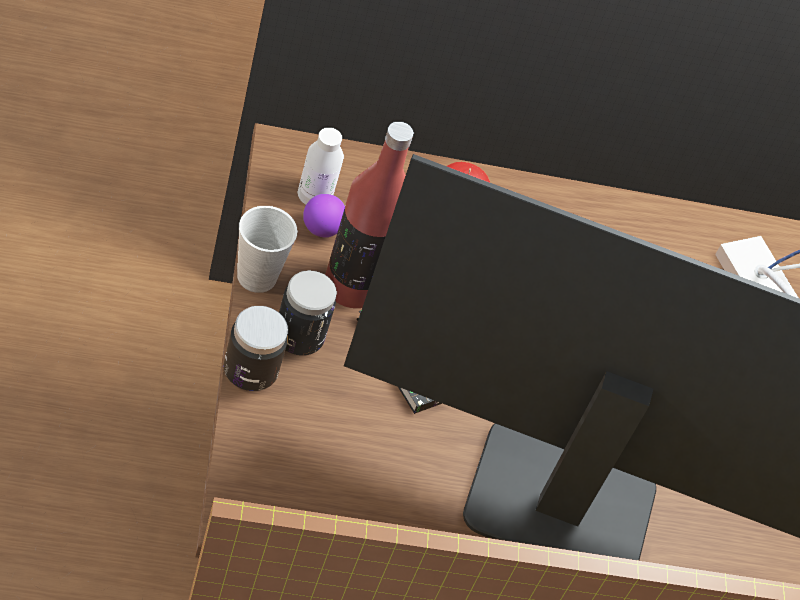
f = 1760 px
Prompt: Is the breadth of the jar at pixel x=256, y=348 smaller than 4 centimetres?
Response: No

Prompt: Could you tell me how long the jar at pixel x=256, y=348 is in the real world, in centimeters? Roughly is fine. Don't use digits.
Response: Eleven centimetres

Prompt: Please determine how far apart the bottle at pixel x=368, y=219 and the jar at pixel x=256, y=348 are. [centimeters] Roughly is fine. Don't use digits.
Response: Twenty-one centimetres

